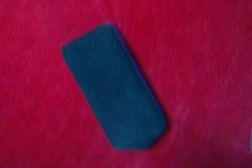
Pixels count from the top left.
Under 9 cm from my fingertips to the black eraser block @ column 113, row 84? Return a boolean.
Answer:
False
